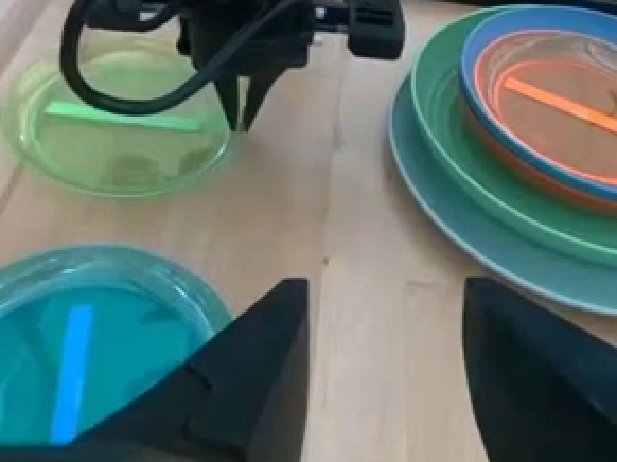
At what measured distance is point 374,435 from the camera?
0.331 metres

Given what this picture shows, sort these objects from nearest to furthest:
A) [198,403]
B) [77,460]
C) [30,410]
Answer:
[77,460] < [198,403] < [30,410]

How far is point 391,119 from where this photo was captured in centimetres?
44.9

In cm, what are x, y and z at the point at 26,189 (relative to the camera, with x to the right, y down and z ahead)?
(-16.7, -2.5, 40.8)

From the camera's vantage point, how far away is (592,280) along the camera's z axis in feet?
1.239

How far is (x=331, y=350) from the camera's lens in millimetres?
359

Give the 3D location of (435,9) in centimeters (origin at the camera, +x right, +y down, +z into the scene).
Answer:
(11.0, -19.2, 58.3)

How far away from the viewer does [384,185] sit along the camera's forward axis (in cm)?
43.9

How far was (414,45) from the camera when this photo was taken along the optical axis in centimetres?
54.4

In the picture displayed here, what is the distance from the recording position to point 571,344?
3.18 inches

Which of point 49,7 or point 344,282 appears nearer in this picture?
point 344,282

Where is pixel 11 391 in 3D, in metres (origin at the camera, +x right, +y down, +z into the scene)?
(-0.139, 0.074, 0.327)

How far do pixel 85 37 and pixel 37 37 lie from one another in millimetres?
35

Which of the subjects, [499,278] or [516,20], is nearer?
[499,278]

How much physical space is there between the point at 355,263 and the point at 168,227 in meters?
0.110

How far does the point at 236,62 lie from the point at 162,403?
0.290 meters

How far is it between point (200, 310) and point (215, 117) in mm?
159

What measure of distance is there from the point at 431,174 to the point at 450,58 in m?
0.103

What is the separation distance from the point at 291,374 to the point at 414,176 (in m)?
0.344

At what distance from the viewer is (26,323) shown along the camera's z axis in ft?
1.145

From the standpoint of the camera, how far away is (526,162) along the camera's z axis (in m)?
0.397

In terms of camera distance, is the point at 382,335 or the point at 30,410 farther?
the point at 382,335

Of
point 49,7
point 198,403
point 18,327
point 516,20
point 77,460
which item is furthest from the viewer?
point 49,7
